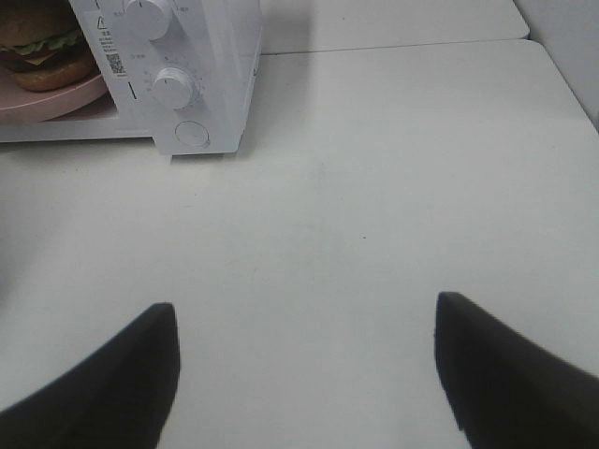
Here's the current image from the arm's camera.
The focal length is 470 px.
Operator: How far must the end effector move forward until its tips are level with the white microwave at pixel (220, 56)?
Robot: 38.3 centimeters.
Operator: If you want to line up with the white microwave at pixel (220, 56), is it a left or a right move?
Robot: Left.
